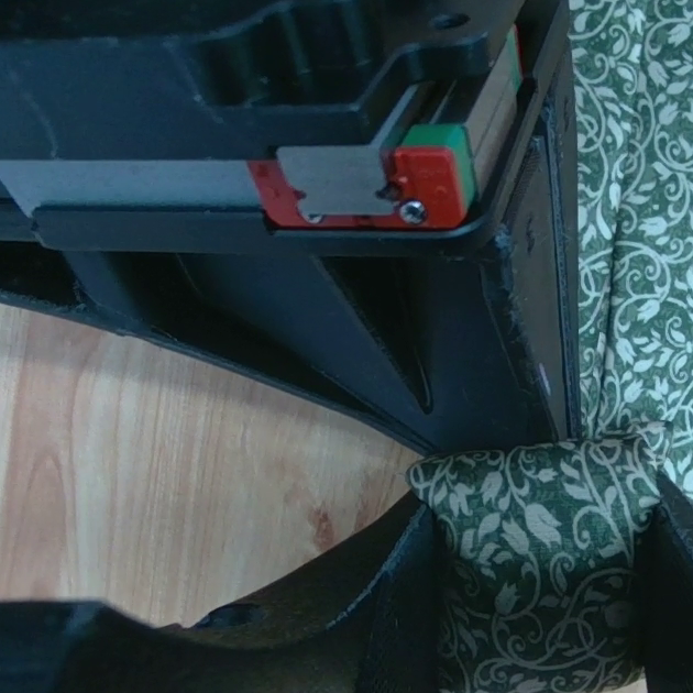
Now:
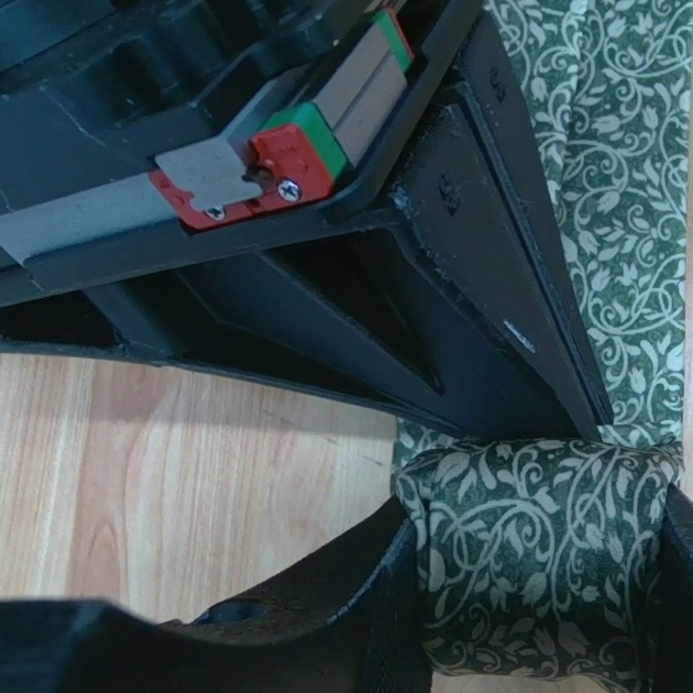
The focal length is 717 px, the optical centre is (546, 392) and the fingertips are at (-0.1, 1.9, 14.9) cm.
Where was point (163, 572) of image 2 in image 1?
[118, 510]
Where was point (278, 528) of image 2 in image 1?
[253, 469]
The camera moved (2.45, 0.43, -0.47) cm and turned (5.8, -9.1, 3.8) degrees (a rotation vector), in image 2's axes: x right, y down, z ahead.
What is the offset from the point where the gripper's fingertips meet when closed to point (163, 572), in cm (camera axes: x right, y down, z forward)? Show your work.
Match in image 1: (118, 510)
Lens distortion: small
With the camera's turn undone = (118, 510) rotated by (-5.8, 9.1, -3.8) degrees = (263, 597)
Shift in x = 263 - 163 = 100 px
Pixels from centre = 263 - 546 = -283 px
Depth = (focal length × move right - pixels from centre × move ahead) / shift = (717 × 2.45 - (-283) × (-0.47)) / 100 = (1756.65 - 133.01) / 100 = 1623.64 / 100 = 16.2 cm
Right of the camera = (x - centre x) × depth / focal length = (163 - 546) × 16.2 / 717 = -8.7 cm
Down from the camera = (y - centre y) × depth / focal length = (572 - 392) × 16.2 / 717 = 4.1 cm
From the fingertips = (right, down, depth) - fingertips = (-8.7, 4.1, 16.2) - (-0.1, 1.9, 14.9) = (-8.6, 2.2, 1.3) cm
Is that point where the fingertips would close? no
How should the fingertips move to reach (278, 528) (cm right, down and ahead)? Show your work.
Match in image 1: (253, 469)
Lens distortion: small
With the camera's turn undone = (253, 469) rotated by (-5.8, 9.1, -3.8) degrees = (383, 553)
Shift in x = 383 - 278 = 105 px
Pixels from centre = 383 - 546 = -163 px
Depth = (focal length × move right - pixels from centre × move ahead) / shift = (717 × 2.45 - (-163) × (-0.47)) / 105 = (1756.65 - 76.61) / 105 = 1680.04 / 105 = 16.0 cm
Right of the camera = (x - centre x) × depth / focal length = (278 - 546) × 16.0 / 717 = -6.0 cm
Down from the camera = (y - centre y) × depth / focal length = (528 - 392) × 16.0 / 717 = 3.0 cm
From the fingertips = (right, down, depth) - fingertips = (-6.0, 3.0, 16.0) - (-0.1, 1.9, 14.9) = (-5.9, 1.1, 1.1) cm
Is that point where the fingertips would close? no
